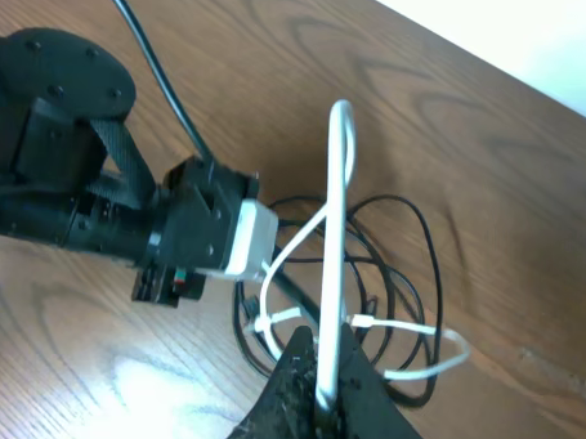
How far away does the spot at (420, 377) sit from the point where this was shot? Tell me briefly. 444mm, roughly.
How far away does the spot at (272, 63) sit from the point where this was shot? Tell me briefly. 559mm, roughly.
How far away does the spot at (398, 134) sit from the point where this was shot? Tell me briefly. 522mm, roughly.
How far away does the spot at (444, 165) sit from the point where this was shot? Tell me briefly. 508mm, roughly.
